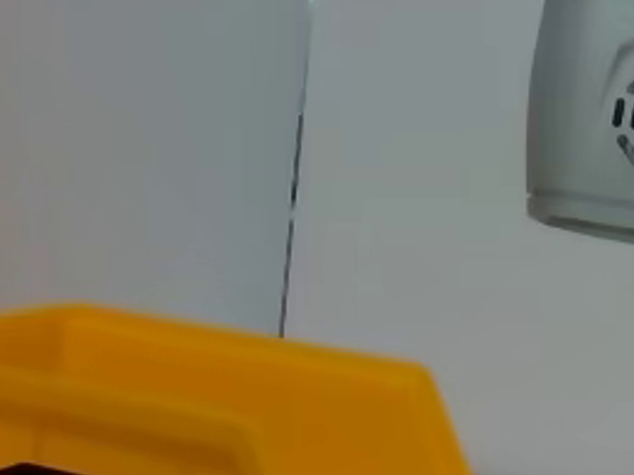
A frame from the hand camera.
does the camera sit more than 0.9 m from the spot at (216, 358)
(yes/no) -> No
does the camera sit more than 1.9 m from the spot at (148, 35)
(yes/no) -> No
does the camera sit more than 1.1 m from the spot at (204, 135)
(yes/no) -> No
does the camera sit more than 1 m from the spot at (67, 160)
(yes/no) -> No
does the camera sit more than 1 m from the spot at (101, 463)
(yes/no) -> No
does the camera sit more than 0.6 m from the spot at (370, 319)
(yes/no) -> Yes
